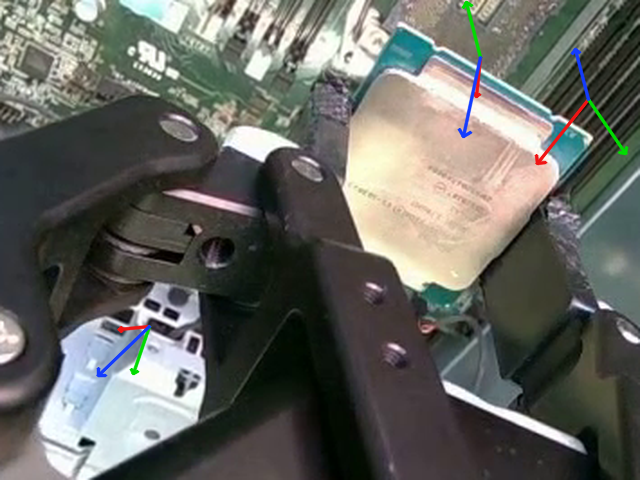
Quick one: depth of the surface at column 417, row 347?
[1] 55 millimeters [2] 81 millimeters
[2]
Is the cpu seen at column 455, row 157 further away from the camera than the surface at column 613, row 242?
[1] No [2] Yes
[1]
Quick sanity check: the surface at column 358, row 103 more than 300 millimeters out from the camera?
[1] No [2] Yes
[1]
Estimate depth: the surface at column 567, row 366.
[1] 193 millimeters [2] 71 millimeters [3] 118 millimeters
[3]
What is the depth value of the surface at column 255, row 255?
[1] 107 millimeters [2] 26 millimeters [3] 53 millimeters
[1]
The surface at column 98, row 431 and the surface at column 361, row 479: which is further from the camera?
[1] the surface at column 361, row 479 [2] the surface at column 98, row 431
[2]
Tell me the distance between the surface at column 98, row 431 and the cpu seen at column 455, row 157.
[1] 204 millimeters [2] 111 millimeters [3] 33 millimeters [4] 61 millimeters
[1]
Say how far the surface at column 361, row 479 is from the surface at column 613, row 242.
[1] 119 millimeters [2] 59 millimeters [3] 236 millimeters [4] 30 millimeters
[3]
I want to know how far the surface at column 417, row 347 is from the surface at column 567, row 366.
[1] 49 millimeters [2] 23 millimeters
[1]
